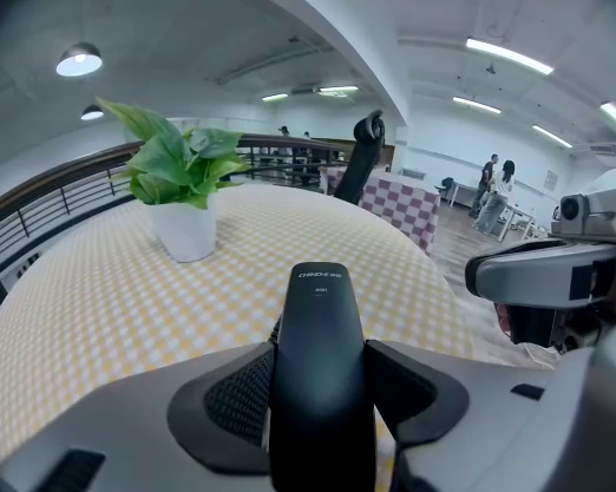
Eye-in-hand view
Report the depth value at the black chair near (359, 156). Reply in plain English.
Roughly 96.9 cm.

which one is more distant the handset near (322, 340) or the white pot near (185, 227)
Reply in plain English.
It's the white pot.

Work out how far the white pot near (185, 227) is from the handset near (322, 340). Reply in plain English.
Estimated: 21.6 cm.

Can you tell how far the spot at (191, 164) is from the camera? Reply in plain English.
Roughly 20.1 cm from the viewpoint.

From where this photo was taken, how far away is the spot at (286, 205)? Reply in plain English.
The camera is 48.1 cm from the spot at (286, 205).

